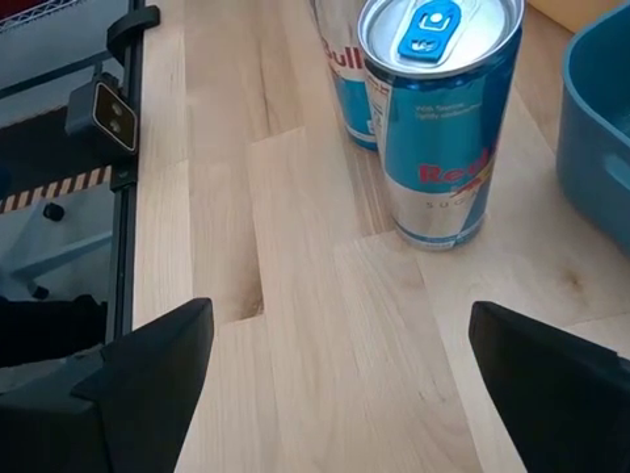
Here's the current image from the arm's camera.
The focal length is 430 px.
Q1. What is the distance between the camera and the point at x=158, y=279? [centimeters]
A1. Approx. 28.2 centimeters

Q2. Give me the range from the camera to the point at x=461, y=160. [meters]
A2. Approx. 0.170 meters

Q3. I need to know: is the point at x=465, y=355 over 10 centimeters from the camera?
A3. Yes

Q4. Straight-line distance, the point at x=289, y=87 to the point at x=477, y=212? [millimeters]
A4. Approx. 182 millimeters

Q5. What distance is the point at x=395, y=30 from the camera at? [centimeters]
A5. Approx. 14.4 centimeters

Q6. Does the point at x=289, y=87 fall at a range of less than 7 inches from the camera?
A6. No

